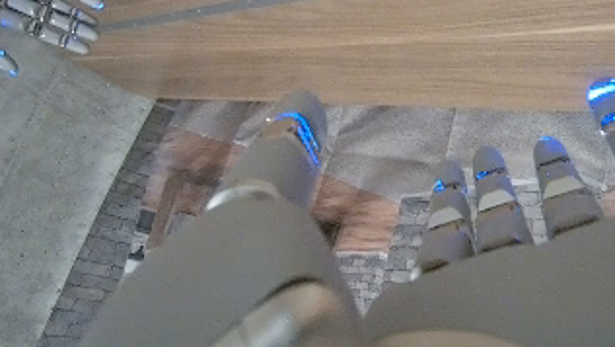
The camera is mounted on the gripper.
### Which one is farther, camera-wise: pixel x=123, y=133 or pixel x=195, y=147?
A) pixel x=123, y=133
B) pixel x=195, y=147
A)

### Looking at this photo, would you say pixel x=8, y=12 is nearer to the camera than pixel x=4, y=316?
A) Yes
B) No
A)

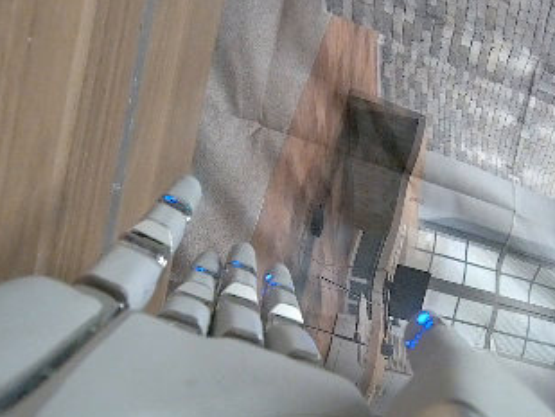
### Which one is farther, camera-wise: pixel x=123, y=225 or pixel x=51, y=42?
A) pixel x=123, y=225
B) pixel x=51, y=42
A)

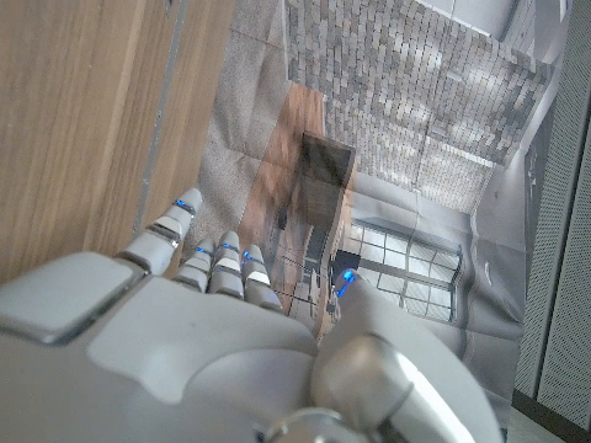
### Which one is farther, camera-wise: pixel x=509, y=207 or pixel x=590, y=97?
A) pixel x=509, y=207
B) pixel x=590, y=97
B)

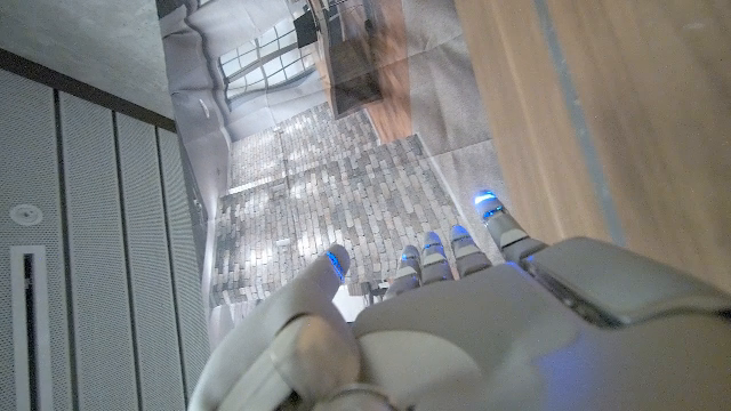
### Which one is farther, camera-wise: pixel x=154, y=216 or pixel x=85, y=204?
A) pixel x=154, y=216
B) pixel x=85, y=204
A)

